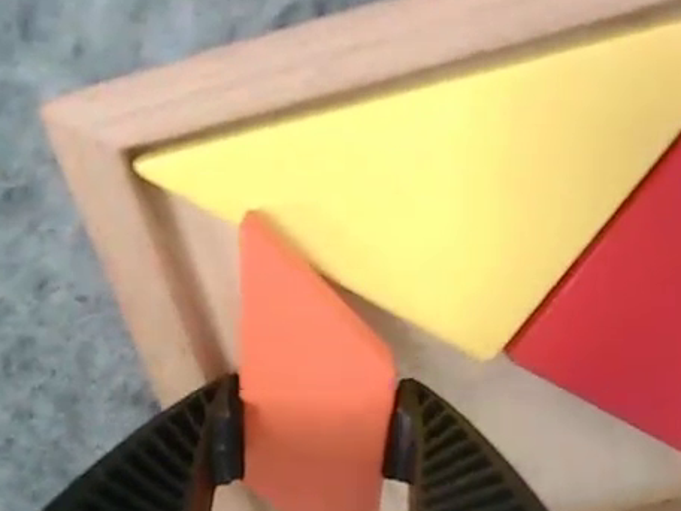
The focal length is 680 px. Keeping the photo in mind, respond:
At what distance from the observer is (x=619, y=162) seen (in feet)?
0.379

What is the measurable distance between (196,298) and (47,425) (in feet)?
0.147

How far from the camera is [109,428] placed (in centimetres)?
13.5

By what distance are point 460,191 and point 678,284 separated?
4.4cm

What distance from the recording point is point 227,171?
10.7 centimetres

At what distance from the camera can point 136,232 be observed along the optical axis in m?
0.109

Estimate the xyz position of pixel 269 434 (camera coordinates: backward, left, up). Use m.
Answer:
(-0.121, 0.013, -0.032)

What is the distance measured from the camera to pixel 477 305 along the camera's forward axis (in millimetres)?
122

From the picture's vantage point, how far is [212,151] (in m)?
0.105

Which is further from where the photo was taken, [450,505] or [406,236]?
[406,236]

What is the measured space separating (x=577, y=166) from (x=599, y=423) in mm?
60

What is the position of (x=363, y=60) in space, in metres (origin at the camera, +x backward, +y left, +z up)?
(-0.103, -0.003, 0.029)

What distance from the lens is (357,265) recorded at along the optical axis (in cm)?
11.7

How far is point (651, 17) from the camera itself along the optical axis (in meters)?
0.109

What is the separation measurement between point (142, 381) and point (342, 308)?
0.153ft

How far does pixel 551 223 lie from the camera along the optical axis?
11.8cm

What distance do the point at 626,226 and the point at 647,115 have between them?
0.018m

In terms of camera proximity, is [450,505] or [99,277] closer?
[450,505]

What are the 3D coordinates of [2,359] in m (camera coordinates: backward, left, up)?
(-0.126, 0.065, -0.020)

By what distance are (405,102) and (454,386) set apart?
6.0 cm
